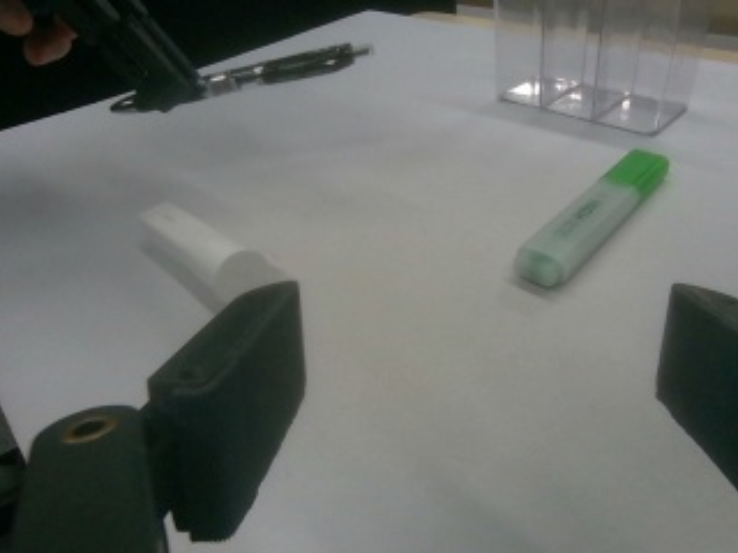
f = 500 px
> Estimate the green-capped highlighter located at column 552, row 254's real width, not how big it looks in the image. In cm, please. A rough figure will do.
Approximately 2 centimetres.
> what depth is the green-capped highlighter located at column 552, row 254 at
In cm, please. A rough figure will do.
The green-capped highlighter located at column 552, row 254 sits about 22 centimetres away.
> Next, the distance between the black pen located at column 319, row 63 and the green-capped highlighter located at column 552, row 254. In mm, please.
The distance is about 171 millimetres.
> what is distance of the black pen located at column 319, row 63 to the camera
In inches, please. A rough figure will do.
Around 11 inches.
